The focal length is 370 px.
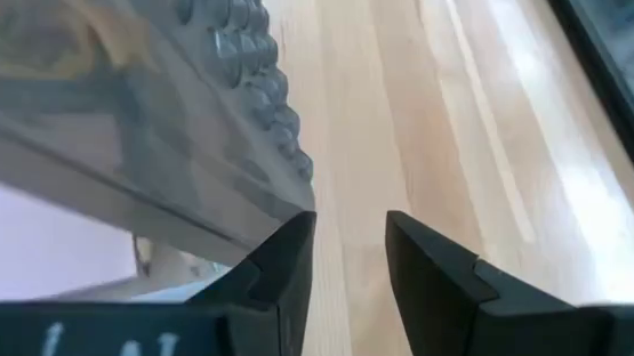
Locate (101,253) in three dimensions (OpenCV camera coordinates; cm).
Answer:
(-9.3, 3.3, 15.6)

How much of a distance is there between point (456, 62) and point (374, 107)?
0.383ft

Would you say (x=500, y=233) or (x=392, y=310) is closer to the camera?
(x=392, y=310)

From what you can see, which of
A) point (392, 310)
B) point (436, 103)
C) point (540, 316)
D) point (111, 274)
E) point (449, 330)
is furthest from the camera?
point (436, 103)

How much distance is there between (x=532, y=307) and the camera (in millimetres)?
60

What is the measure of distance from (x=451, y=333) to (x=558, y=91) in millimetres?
374

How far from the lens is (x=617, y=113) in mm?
342

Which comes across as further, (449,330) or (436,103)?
(436,103)

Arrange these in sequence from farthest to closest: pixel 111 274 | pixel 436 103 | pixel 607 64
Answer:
pixel 607 64
pixel 436 103
pixel 111 274

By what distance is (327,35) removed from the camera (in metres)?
0.277

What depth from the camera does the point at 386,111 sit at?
0.854 feet

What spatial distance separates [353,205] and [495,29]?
288 mm

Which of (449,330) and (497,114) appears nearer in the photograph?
(449,330)

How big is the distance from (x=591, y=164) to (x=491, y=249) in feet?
0.528

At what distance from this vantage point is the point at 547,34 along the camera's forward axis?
0.411 m

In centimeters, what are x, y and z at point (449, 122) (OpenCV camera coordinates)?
(10.1, -4.2, 28.0)

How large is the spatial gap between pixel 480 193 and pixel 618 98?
0.693 feet

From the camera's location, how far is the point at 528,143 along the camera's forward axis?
0.302 m

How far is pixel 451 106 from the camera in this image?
0.290 metres

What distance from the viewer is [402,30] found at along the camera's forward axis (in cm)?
31.7

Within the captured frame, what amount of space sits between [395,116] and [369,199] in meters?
0.075

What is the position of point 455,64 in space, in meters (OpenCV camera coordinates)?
(0.121, -0.099, 0.320)

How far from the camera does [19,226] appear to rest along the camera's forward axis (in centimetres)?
15.0
